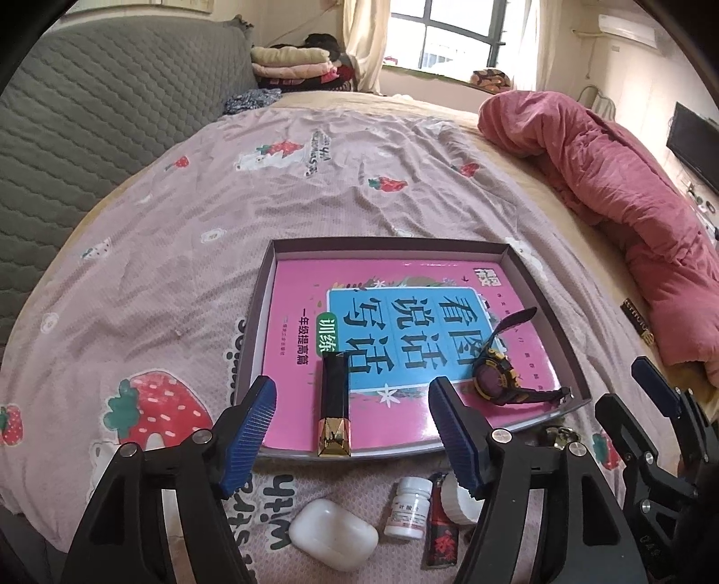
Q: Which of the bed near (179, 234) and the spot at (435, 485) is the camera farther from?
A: the bed near (179, 234)
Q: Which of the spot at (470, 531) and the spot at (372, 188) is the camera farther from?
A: the spot at (372, 188)
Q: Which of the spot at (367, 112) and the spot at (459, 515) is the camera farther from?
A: the spot at (367, 112)
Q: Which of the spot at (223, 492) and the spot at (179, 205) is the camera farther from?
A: the spot at (179, 205)
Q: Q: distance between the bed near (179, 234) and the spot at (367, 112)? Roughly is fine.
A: 94 centimetres
